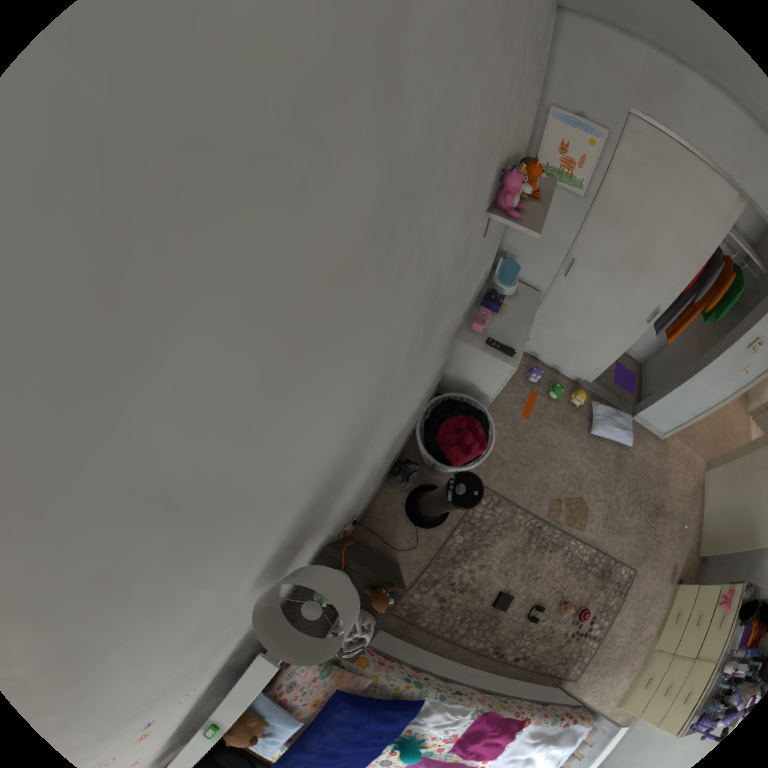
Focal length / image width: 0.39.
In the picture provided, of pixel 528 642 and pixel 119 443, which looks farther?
pixel 528 642

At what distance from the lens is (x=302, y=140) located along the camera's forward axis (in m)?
0.16

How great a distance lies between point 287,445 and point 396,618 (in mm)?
1786

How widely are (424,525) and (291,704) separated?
1.33 m

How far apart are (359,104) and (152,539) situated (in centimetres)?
44.1

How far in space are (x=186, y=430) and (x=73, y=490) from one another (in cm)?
11.0

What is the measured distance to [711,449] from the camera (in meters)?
1.81

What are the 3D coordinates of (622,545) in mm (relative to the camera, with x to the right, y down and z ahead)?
(1893, 1282, 1561)

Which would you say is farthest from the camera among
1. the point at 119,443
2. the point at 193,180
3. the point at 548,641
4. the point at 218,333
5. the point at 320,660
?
the point at 548,641

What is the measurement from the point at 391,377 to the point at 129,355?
2.115 feet

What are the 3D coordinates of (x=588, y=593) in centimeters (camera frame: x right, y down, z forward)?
(151.0, 154.7, 142.7)

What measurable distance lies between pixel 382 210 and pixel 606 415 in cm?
249.7

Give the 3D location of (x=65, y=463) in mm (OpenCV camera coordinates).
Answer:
(-196, 49, 101)

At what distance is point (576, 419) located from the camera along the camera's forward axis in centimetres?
206.3

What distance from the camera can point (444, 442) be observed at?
157.3 centimetres

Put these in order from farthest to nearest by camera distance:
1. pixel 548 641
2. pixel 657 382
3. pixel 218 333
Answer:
pixel 657 382 > pixel 548 641 > pixel 218 333

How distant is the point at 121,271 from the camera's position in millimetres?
104

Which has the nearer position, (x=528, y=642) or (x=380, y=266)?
(x=380, y=266)

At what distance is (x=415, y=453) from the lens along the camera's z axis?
1983 mm

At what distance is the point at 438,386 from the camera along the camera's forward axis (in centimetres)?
211.4

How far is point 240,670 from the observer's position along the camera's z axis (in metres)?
0.87

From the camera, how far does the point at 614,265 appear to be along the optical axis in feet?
4.21

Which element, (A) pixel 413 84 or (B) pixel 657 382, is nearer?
(A) pixel 413 84
